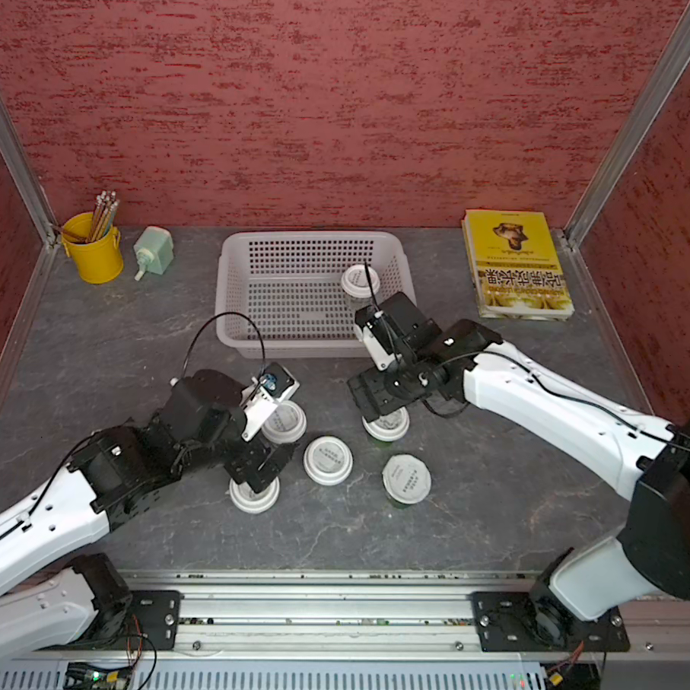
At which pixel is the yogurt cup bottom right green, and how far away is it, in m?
(406, 478), 0.822 m
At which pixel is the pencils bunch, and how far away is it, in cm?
(105, 207), 103.6 cm
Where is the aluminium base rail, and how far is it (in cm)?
(680, 618), 77.6 cm
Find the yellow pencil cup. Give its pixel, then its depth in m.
(99, 261), 1.101 m
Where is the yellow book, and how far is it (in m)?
(514, 259), 1.145 m
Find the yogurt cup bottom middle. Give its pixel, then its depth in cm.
(328, 460), 83.7 cm
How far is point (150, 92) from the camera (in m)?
1.001
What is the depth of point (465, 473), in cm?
89.5
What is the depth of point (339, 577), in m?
0.822
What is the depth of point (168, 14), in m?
0.892
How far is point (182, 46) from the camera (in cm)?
93.6
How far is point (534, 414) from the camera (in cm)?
52.6
